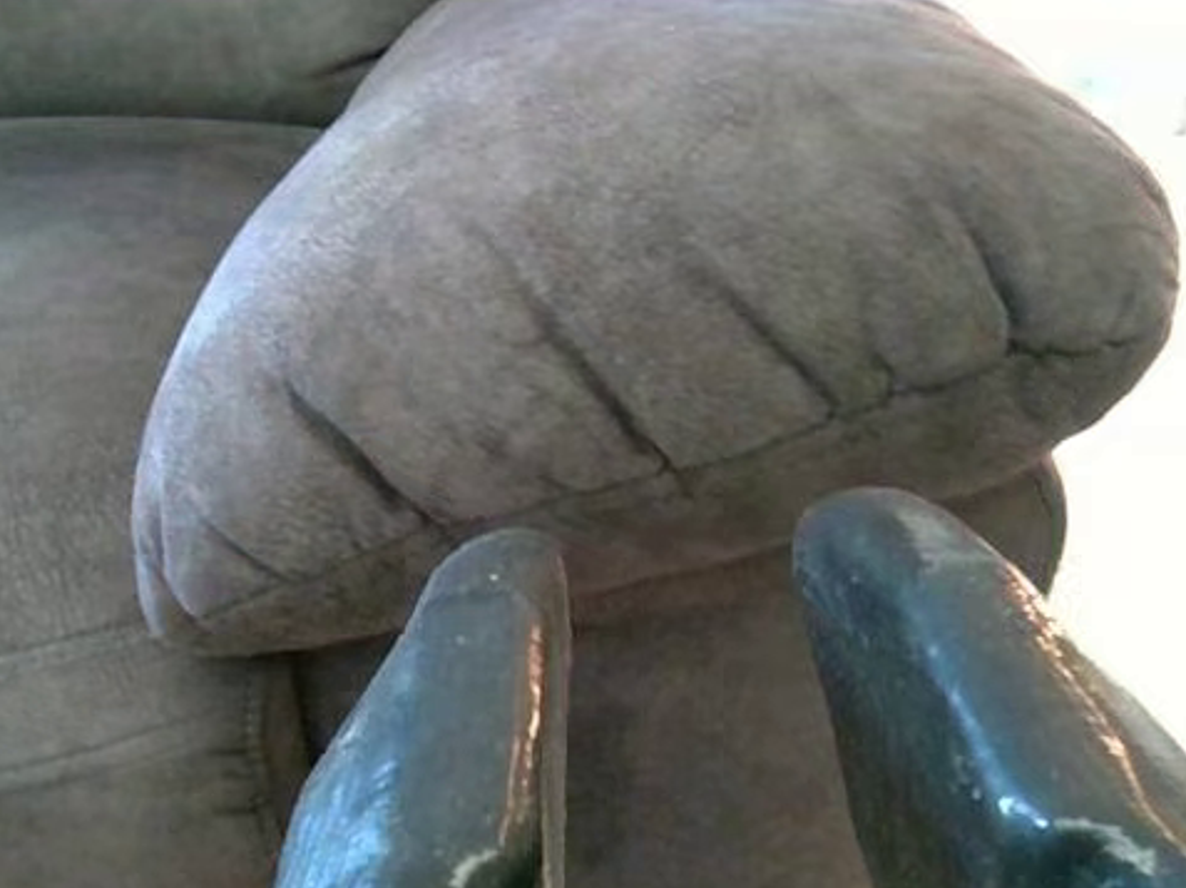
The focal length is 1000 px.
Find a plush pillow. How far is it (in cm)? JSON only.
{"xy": [622, 277], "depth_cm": 20.0}
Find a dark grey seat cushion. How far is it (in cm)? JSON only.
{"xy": [26, 794], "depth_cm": 30.8}
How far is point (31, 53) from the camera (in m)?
0.678
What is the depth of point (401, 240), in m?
0.218
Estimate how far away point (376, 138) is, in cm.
25.2
